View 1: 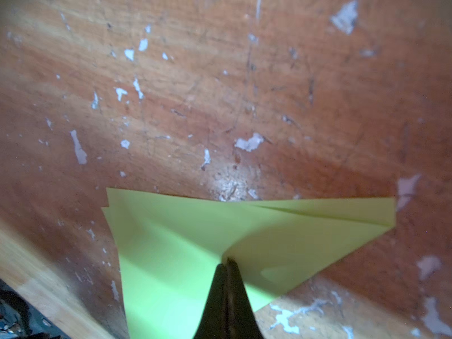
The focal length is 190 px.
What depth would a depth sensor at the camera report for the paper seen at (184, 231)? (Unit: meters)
0.102 m
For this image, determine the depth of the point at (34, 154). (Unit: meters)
0.131 m
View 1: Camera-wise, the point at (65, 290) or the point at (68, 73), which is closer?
the point at (68, 73)
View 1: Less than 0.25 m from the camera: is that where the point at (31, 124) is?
yes
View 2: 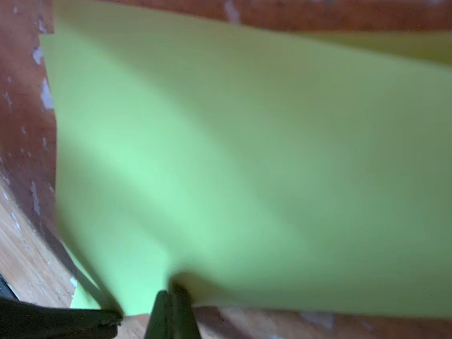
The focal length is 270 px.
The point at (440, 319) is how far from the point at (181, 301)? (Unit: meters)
0.061 m
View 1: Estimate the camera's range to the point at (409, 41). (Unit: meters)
0.051 m
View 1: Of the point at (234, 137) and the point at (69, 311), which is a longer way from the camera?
the point at (69, 311)
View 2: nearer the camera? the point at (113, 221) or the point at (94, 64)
the point at (94, 64)
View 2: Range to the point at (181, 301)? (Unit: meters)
0.086 m
